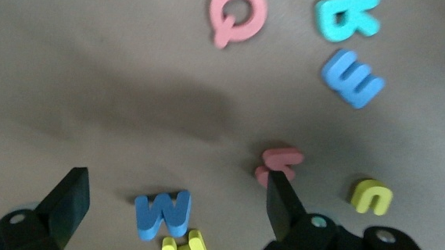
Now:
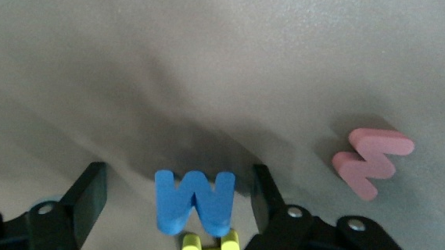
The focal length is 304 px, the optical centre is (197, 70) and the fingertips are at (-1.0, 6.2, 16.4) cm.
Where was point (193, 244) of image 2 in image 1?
[169, 244]
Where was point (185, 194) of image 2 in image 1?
[156, 210]
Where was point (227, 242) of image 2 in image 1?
[192, 239]
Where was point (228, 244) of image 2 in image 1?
[193, 240]
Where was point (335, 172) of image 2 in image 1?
[256, 181]
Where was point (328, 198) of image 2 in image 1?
[255, 200]
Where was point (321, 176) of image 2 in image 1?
[249, 185]
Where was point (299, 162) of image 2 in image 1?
[233, 177]
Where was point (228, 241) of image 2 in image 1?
[193, 238]
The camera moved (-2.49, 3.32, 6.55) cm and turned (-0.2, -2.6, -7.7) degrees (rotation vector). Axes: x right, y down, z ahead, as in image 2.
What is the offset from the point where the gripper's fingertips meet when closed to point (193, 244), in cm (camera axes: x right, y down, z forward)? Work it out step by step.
Same point in image 1: (169, 244)
Lens distortion: small
Without the rotation = (169, 244) rotated by (0.2, 2.6, 7.7) degrees = (160, 237)
Parallax in x = 160 − 193 = -33 px
Pixels from centre = 160 − 197 = -37 px
Depth = (focal length × move right − pixels from centre × move ahead) ÷ parallax = (304 × (-2.49) − (-37) × 6.55) ÷ (-33) = (-756.96 − (-242.35)) ÷ (-33) = -514.61 ÷ (-33) = 15.6 cm
Right of the camera = (x − centre x) × depth ÷ focal length = (193 − 197) × 15.6 ÷ 304 = -0.2 cm
Down from the camera = (y − centre y) × depth ÷ focal length = (244 − 70) × 15.6 ÷ 304 = 8.9 cm
Offset = (right, down, depth) − fingertips = (-0.2, 8.9, 15.6) − (-1.0, 6.2, 16.4) = (0.8, 2.7, -0.8) cm
Would closing now pinch that exact spot? no
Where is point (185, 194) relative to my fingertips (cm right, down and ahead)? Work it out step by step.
Same point in image 1: (156, 210)
Lens distortion: small
Without the rotation = (156, 210) rotated by (0.2, 2.6, 7.7) degrees = (152, 202)
Parallax in x = 152 − 185 = -33 px
Pixels from centre = 152 − 197 = -45 px
Depth = (focal length × move right − pixels from centre × move ahead) ÷ parallax = (304 × (-2.49) − (-45) × 6.55) ÷ (-33) = (-756.96 − (-294.75)) ÷ (-33) = -462.21 ÷ (-33) = 14.0 cm
Right of the camera = (x − centre x) × depth ÷ focal length = (185 − 197) × 14.0 ÷ 304 = -0.6 cm
Down from the camera = (y − centre y) × depth ÷ focal length = (194 − 70) × 14.0 ÷ 304 = 5.7 cm
Offset = (right, down, depth) − fingertips = (-0.6, 5.7, 14.0) − (-1.0, 6.2, 16.4) = (0.4, -0.5, -2.4) cm
Would closing now pinch that exact spot? yes
